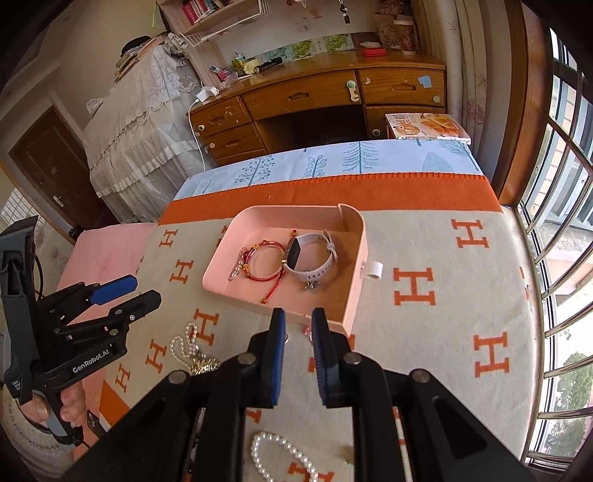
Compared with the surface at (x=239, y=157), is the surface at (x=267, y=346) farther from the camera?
Nope

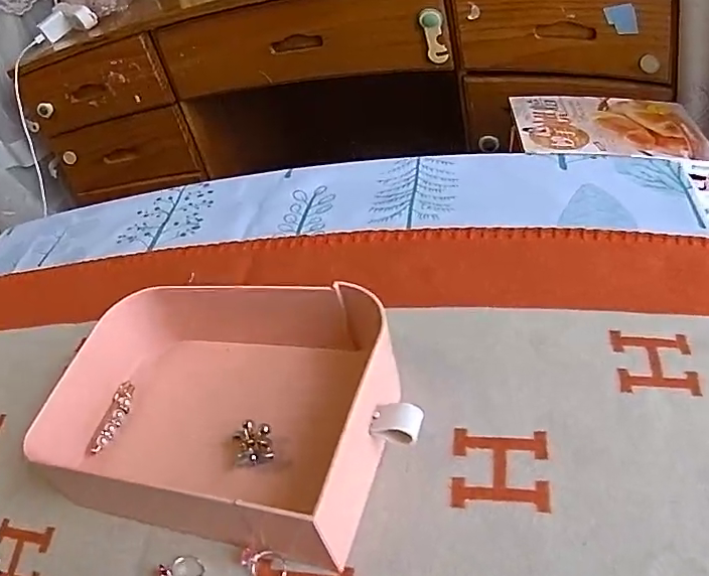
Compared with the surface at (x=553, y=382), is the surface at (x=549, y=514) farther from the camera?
Nope

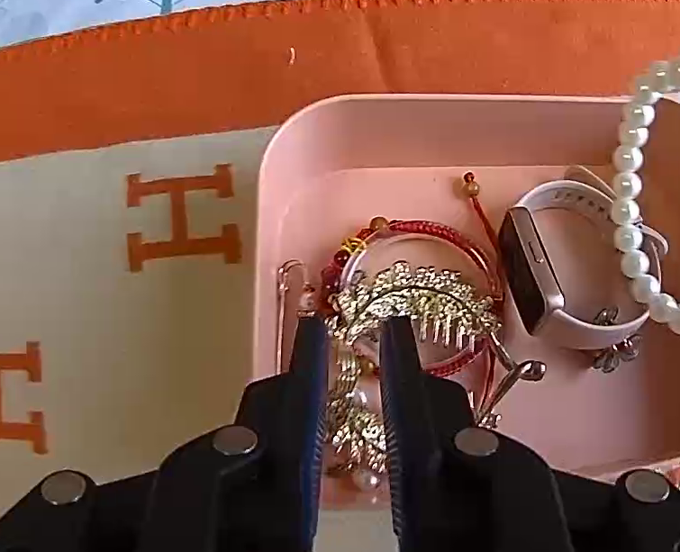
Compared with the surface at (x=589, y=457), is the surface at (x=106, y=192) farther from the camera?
Yep

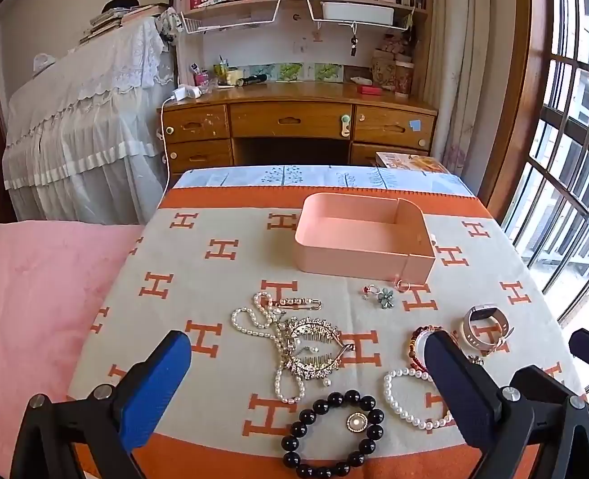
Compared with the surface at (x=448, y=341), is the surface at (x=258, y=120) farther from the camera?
Yep

